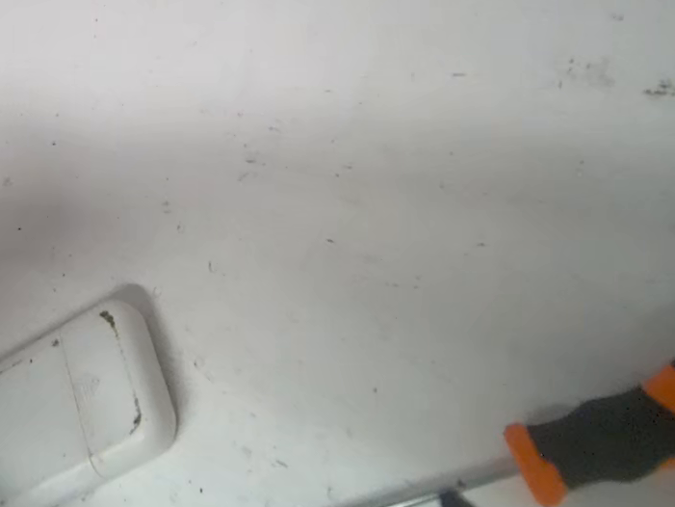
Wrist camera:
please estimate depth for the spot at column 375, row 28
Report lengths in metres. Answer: 0.267 m.
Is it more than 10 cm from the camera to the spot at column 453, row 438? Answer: Yep.
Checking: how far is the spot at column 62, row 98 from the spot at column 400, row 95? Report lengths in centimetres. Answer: 15.7 cm
